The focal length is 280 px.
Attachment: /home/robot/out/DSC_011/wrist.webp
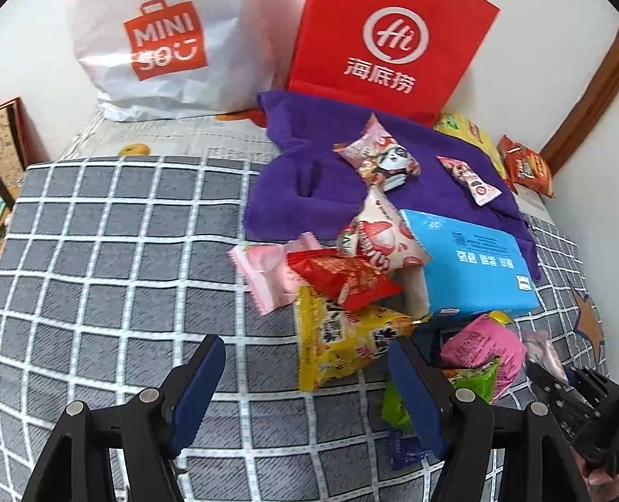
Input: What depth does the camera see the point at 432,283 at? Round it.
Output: About 18 cm.
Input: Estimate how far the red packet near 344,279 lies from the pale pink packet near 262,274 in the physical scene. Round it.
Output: About 5 cm.
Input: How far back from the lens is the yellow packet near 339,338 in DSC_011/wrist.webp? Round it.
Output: About 16 cm.
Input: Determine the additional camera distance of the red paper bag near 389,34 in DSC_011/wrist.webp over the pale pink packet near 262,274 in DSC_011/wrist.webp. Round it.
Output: About 8 cm.
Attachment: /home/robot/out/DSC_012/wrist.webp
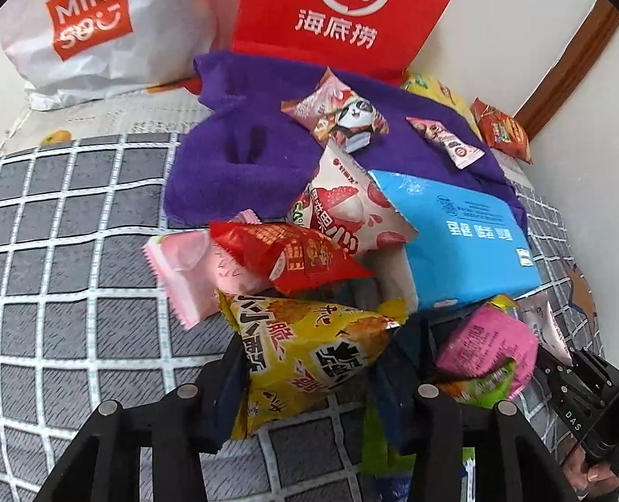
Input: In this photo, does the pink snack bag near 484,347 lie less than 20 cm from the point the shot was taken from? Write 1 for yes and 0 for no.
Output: 1
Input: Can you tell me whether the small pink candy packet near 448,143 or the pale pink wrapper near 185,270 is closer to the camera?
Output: The pale pink wrapper.
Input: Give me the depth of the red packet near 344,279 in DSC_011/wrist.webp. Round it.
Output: About 17 cm.
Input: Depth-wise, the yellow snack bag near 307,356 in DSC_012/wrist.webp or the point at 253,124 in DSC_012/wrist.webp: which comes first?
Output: The yellow snack bag near 307,356 in DSC_012/wrist.webp.
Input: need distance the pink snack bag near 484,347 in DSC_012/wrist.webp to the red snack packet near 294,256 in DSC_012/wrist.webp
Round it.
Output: About 11 cm.
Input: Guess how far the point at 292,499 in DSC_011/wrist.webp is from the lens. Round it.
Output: About 12 cm.
